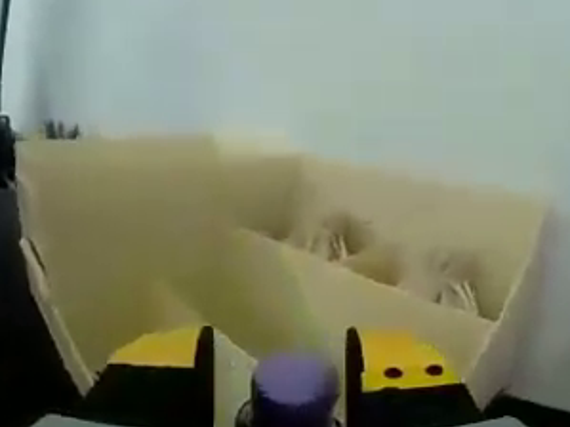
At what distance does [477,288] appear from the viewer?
0.690ft

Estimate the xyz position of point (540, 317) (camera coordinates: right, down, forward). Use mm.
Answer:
(168, 77, 226)

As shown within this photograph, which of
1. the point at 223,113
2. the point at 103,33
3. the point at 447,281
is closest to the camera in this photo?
the point at 447,281

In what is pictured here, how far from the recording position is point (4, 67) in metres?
1.86

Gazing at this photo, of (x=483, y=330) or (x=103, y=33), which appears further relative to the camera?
(x=103, y=33)

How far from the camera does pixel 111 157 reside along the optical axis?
333mm

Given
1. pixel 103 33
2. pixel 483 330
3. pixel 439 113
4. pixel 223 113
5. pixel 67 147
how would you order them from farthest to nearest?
pixel 103 33 > pixel 223 113 > pixel 67 147 > pixel 439 113 > pixel 483 330

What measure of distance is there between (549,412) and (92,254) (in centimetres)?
32.8

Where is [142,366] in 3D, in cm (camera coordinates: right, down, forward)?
(-3.2, 3.6, 8.3)

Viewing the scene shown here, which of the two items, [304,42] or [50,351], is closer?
[50,351]

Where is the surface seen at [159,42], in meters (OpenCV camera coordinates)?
(-0.178, -0.233, 0.507)

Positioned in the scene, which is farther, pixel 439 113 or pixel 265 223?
pixel 265 223

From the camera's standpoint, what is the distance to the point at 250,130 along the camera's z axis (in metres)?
0.40

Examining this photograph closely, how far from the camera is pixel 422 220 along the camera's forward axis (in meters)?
0.25

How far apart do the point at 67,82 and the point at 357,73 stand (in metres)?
0.82

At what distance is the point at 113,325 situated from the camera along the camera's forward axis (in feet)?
0.84

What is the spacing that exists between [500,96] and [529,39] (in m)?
0.04

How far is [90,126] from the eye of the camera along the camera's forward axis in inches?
29.13

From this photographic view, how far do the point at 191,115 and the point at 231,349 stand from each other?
1.097ft

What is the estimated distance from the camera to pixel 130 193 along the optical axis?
24.8 cm

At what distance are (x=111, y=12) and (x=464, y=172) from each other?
672 millimetres

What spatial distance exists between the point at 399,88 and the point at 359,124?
0.146 feet

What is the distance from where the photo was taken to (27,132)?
129.9cm
